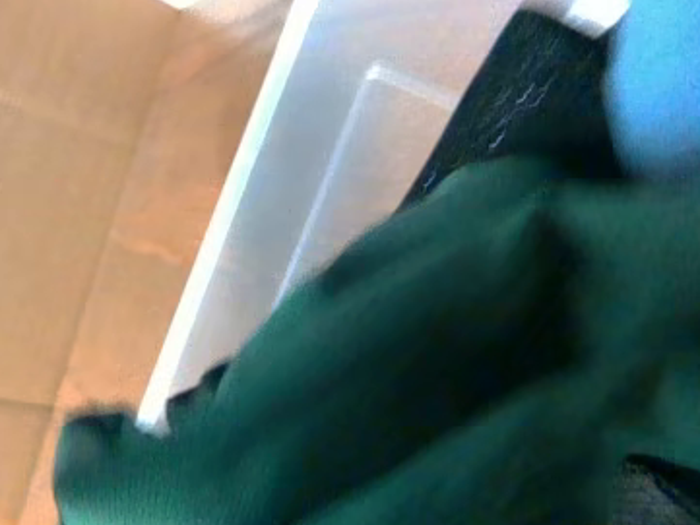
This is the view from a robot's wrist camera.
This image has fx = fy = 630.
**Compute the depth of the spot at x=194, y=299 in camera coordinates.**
around 10.4 inches

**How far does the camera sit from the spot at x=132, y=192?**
around 32.0 inches

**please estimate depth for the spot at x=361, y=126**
around 10.6 inches

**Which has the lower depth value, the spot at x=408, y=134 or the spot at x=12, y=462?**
the spot at x=408, y=134

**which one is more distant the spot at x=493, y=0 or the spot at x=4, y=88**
the spot at x=4, y=88

